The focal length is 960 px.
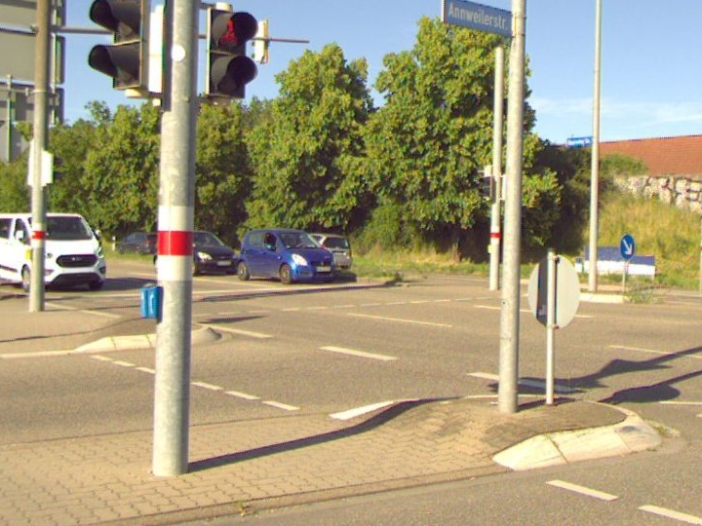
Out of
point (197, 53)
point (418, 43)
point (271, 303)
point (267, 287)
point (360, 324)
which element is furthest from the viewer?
point (418, 43)

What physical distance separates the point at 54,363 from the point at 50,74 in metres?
9.35

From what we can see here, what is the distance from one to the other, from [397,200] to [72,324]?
38.4 meters

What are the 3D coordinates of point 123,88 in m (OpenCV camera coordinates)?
(-1.38, -1.02, 5.76)

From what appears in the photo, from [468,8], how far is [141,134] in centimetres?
6850

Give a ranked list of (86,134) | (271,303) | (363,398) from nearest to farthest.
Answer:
(363,398) < (271,303) < (86,134)

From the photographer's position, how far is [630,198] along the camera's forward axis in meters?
50.5

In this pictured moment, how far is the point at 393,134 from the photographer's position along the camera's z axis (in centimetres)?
4547

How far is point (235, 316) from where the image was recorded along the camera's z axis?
52.5ft

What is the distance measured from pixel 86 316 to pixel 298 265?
12.0 metres

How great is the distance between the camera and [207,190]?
6275 cm

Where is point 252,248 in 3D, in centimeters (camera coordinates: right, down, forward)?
(-299, -42, 2870)

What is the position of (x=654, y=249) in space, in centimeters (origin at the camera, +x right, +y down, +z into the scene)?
(1467, -65, 4677)

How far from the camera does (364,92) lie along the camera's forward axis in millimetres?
56868

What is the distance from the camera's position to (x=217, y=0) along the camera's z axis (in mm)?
6086

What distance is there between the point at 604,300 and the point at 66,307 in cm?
1061

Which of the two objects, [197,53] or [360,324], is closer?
[197,53]

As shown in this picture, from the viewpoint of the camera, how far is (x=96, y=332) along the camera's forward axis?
13021 mm

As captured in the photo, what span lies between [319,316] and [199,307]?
9.02 ft

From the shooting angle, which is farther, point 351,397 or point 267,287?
point 267,287

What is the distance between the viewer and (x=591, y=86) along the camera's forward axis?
75.4 feet

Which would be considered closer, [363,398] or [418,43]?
[363,398]

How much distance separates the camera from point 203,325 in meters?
14.2
